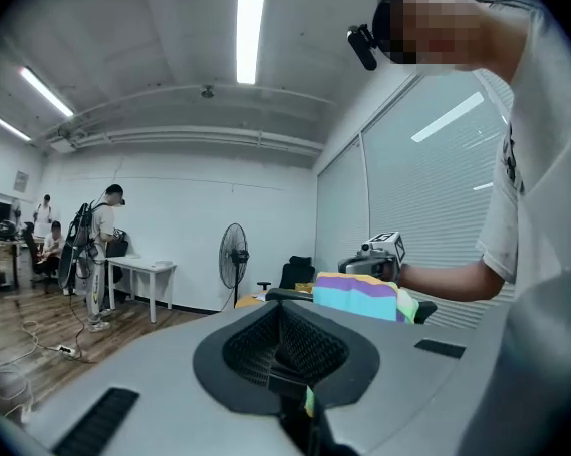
[request] Depth to the surface at (171, 283), please. Reply in plain English.
[reply] Approximately 1.90 m.
[request] Depth to the surface at (344, 224), please. Reply in plain English.
[reply] Approximately 1.55 m.
[request] Depth to the surface at (383, 259), please. Reply in plain English.
[reply] Approximately 0.28 m.
[request] Depth to the surface at (195, 225), please. Reply in plain English.
[reply] Approximately 2.11 m.
[request] Depth to the surface at (318, 147), please. Reply in plain English.
[reply] Approximately 2.16 m.
[request] Depth to the surface at (268, 195), please. Reply in plain English.
[reply] Approximately 2.41 m.
